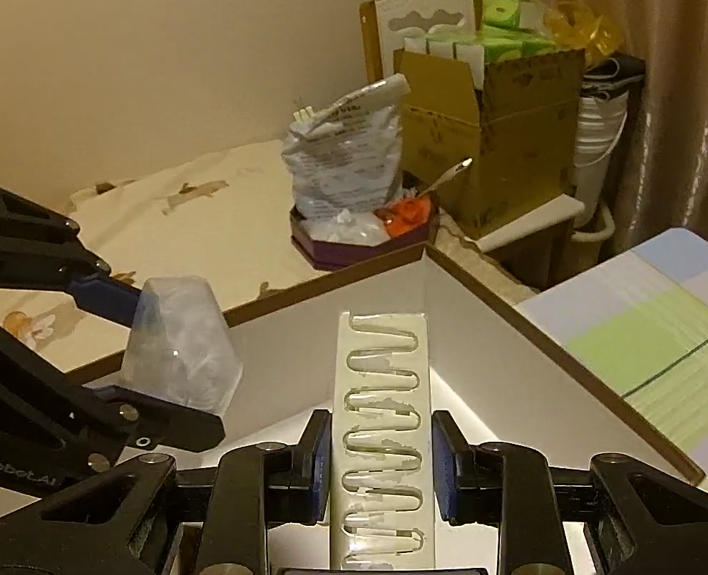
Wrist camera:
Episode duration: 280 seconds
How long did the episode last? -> 280 seconds
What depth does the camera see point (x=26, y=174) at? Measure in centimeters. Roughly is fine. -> 130 centimetres
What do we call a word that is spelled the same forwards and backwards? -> A word that reads the same in both directions is called a palindrome.
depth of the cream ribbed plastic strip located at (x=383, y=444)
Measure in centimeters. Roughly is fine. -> 11 centimetres
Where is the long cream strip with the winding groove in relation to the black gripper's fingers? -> The cream strip is between the two fingers of the gripper at the bottom of the photo.
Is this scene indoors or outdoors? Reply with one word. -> Indoors
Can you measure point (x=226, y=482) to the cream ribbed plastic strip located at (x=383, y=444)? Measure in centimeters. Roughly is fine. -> 4 centimetres
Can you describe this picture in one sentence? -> Black robot grippers hold a long cream strip with a winding groove and a crumpled translucent white item above an open white box, with a cluttered room behind.
